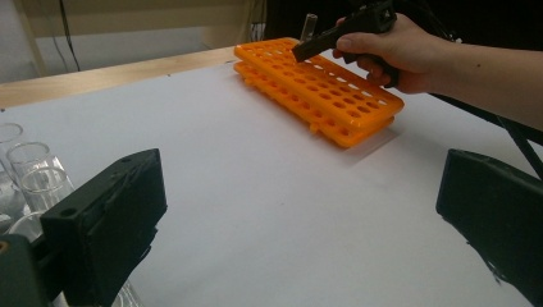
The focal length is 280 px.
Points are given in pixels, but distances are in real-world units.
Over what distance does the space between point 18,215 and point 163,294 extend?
0.10 meters

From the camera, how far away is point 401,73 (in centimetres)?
37.1

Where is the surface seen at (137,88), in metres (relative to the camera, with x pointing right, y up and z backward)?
(-0.186, 0.090, -0.384)

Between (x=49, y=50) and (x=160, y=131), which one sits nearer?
(x=160, y=131)

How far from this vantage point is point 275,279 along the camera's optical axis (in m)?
0.21

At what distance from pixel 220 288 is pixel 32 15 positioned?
1.50 meters

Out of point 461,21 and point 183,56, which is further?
point 461,21

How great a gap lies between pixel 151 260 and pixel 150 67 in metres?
0.37

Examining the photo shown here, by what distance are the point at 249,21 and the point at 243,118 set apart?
5.344 feet

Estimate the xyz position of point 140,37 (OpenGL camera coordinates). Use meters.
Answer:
(-1.014, 0.898, -2.136)

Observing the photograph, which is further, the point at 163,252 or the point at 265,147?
the point at 265,147

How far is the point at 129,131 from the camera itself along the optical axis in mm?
317

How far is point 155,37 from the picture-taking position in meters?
2.17

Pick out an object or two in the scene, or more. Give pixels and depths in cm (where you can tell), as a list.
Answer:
- clear test tube (309, 24)
- orange tube rack (320, 90): 36.6 cm

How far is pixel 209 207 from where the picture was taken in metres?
0.26

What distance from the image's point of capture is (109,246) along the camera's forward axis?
6.3 centimetres

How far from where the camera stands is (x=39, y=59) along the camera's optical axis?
1.27m

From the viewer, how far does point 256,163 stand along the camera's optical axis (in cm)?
31.2
